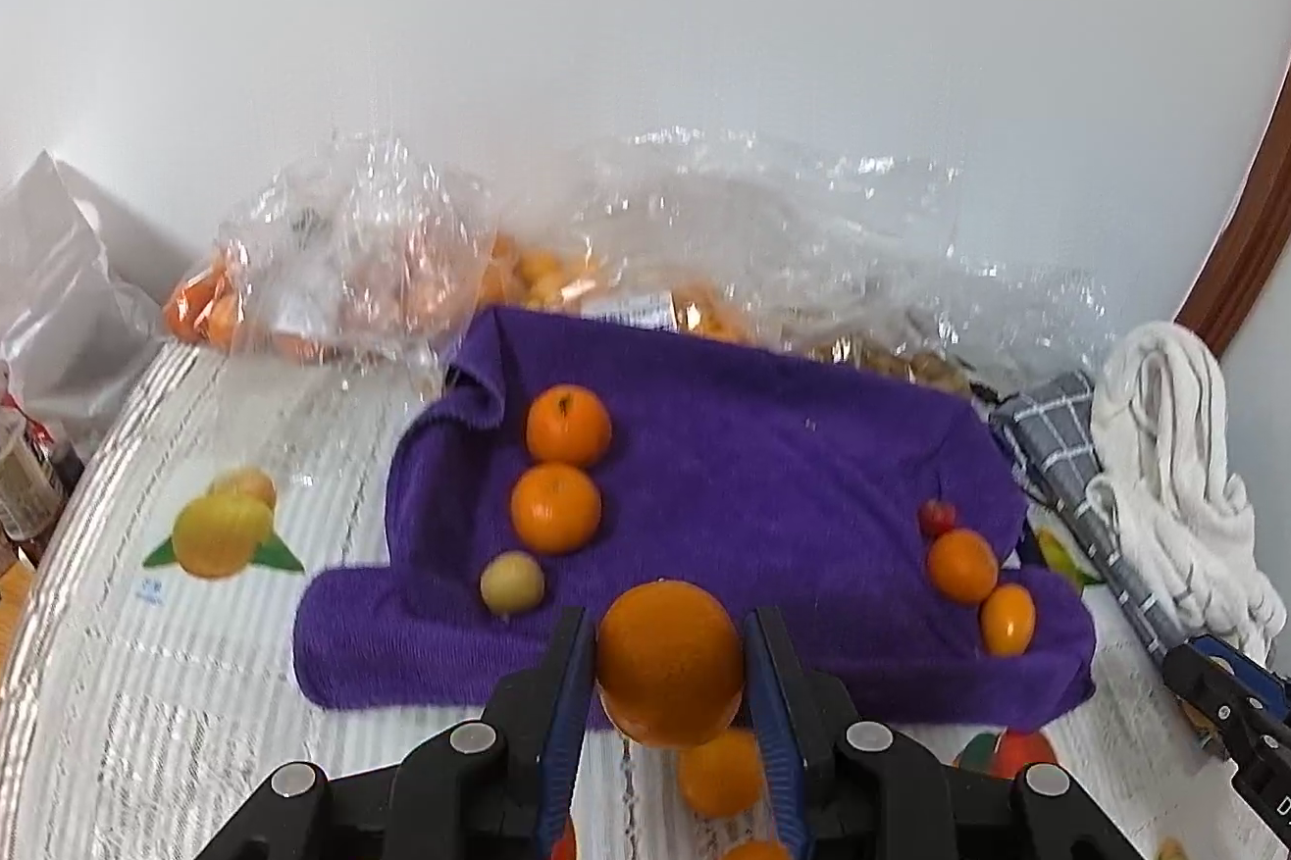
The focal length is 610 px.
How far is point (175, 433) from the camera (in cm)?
25.0
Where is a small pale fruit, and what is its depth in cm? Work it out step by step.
Pixel: (510, 582)
Endpoints: (501, 554), (521, 612)
Size in the image = √((521 - 501)² + (612 - 554)²) = 61 px
Real size ≈ 2.4 cm
Distance = focal length · real size / size in the image = 610 · 2.4 / 61 = 24.0 cm
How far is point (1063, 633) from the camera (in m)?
0.259
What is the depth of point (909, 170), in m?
0.334
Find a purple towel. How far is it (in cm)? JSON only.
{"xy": [755, 467], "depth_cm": 33.2}
